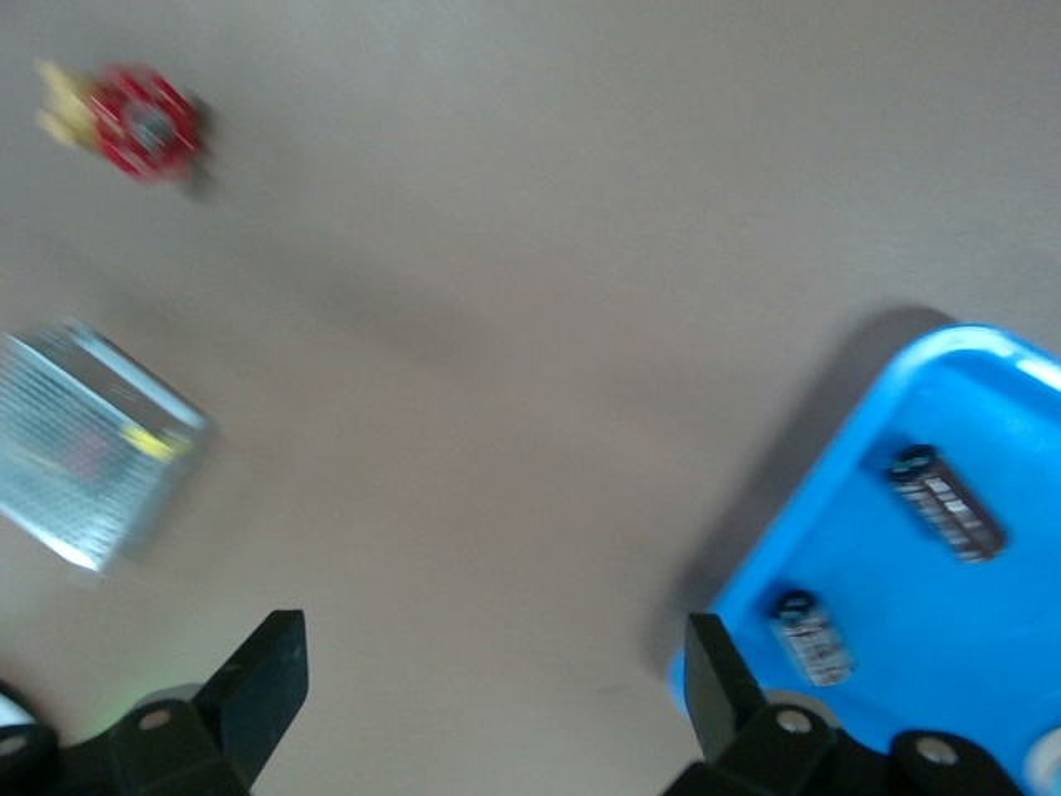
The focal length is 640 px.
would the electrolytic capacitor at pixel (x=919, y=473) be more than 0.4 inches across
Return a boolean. True
